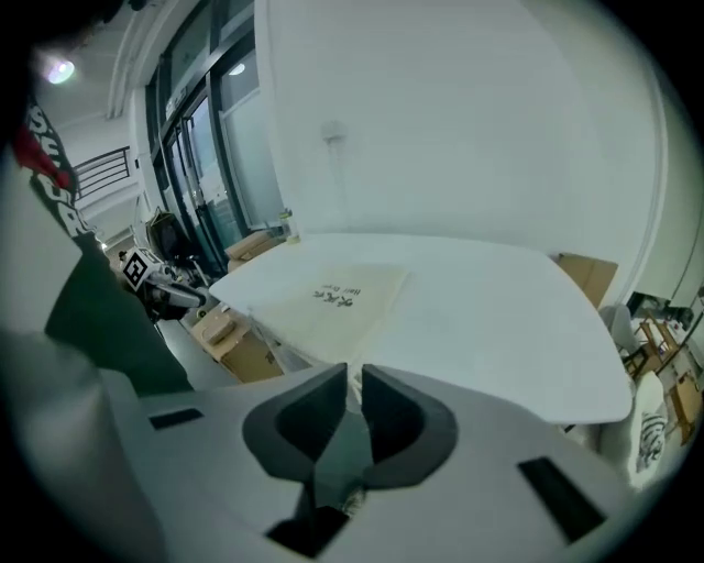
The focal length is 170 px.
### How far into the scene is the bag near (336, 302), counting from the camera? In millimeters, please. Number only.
345

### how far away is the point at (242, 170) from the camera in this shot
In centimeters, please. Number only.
121.7

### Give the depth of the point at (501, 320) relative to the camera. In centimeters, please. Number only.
24.2

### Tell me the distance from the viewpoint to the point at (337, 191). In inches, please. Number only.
30.0

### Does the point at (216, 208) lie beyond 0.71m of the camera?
Yep

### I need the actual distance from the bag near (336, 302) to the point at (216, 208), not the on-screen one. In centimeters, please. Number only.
223.9

